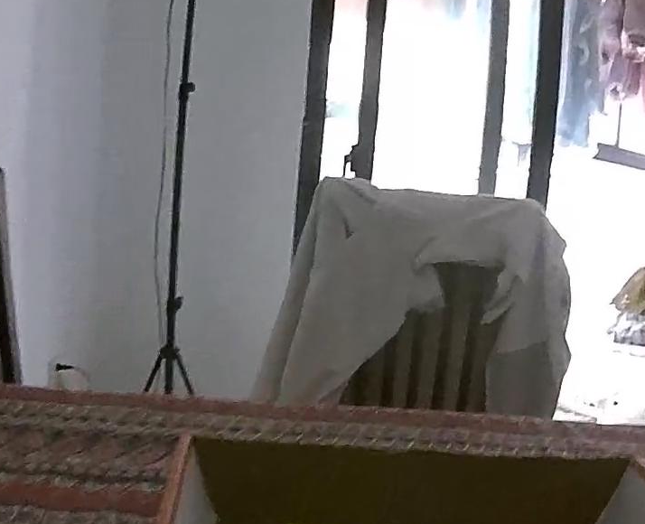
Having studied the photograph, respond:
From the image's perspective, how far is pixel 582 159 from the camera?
2.702 meters

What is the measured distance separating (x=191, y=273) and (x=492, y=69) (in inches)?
45.84

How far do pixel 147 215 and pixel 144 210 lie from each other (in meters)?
0.017

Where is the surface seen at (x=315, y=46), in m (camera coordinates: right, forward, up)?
(-0.015, 1.989, 0.660)

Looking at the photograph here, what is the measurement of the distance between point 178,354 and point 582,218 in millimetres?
2759

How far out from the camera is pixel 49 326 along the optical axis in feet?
4.929

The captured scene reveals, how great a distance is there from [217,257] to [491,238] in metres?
0.912

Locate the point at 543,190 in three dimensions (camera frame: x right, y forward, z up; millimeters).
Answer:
(722, 2146, 256)

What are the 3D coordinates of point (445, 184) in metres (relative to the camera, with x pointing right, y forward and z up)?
(0.404, 2.204, 0.262)

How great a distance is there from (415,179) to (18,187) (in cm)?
129.7

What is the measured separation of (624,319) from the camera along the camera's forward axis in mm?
3851

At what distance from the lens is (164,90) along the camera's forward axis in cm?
183.2

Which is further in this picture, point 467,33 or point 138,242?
point 467,33

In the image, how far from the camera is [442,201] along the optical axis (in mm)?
1269

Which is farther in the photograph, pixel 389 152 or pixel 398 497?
pixel 389 152

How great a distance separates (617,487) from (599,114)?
248.7cm

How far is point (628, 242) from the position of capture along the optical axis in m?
3.858

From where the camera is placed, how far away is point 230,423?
24.97 inches

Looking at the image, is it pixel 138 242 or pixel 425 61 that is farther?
pixel 425 61

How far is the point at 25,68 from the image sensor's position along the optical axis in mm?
1242

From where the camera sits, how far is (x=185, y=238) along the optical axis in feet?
6.180

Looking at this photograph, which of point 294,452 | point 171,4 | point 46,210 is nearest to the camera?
point 294,452

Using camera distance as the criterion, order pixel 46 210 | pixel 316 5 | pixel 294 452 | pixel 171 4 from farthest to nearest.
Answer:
pixel 316 5 → pixel 171 4 → pixel 46 210 → pixel 294 452
